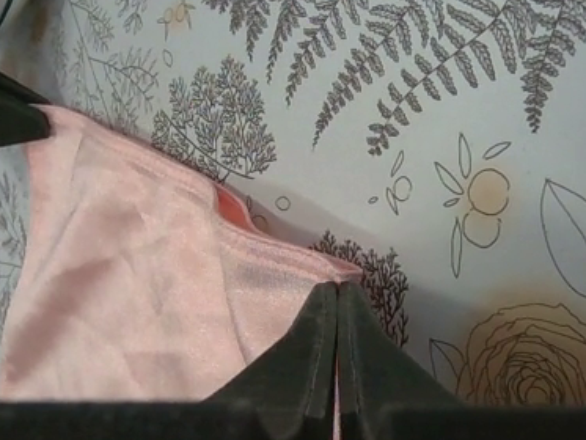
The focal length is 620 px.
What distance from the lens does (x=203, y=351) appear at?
21.0 cm

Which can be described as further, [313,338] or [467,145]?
[467,145]

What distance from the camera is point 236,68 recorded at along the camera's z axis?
0.207m

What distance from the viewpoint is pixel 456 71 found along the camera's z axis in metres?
0.142

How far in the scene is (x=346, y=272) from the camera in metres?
0.159

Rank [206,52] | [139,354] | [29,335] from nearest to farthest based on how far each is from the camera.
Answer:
[206,52] < [139,354] < [29,335]

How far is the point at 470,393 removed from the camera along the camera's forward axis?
13.5 cm

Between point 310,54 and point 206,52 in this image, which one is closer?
point 310,54

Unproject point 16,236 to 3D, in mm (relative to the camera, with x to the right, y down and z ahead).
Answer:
(-152, 9, 353)

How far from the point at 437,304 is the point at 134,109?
166mm

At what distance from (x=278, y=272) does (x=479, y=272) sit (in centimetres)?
6.4

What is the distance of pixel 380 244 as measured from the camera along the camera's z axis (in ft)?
0.514

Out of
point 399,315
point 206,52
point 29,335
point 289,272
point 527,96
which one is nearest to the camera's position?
point 527,96

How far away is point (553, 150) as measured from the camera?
12.3cm

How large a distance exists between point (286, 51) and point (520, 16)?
0.078m

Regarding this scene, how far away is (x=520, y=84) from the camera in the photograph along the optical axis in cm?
12.9

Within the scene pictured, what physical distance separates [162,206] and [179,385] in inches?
2.54

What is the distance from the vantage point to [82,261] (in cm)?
27.6

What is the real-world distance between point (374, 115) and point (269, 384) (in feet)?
0.304

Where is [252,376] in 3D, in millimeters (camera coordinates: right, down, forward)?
(-6, 22, 89)

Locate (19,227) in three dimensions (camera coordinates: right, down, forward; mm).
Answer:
(-150, 4, 352)

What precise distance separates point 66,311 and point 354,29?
19.7 cm

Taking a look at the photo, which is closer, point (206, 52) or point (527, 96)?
point (527, 96)
